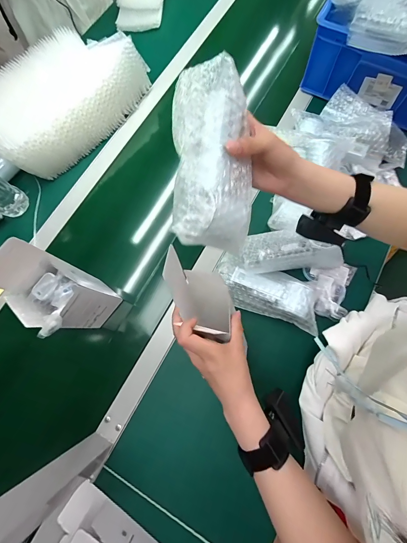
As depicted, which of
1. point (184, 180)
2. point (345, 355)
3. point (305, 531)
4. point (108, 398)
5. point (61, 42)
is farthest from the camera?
point (108, 398)

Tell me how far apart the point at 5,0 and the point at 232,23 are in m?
0.99

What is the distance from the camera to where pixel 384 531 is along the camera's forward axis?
20.2cm

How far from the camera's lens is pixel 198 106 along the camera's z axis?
260mm

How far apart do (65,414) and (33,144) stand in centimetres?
77.7

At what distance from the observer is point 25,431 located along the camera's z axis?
845 millimetres

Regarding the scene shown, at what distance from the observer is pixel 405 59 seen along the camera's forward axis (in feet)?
1.56

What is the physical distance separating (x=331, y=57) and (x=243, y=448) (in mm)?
743

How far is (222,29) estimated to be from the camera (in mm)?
1242

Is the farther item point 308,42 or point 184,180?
point 308,42

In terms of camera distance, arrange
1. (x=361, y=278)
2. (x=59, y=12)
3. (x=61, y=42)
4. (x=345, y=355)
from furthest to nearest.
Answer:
1. (x=59, y=12)
2. (x=61, y=42)
3. (x=361, y=278)
4. (x=345, y=355)

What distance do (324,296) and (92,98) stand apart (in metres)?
0.64

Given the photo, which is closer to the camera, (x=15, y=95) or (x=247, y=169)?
(x=247, y=169)

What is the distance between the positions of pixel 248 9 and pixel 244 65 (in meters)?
0.30

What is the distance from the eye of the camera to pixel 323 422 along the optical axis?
0.42 metres

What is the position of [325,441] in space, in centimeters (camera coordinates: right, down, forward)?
(17.8, 24.3, 41.1)

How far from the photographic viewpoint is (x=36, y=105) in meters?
0.58

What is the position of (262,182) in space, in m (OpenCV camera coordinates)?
(0.073, -0.110, 0.327)

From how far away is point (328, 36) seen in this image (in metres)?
0.52

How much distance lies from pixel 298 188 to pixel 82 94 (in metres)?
0.52

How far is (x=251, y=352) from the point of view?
1.856 ft

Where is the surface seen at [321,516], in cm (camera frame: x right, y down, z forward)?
(12.8, 26.0, 31.2)

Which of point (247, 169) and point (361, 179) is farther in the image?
point (361, 179)
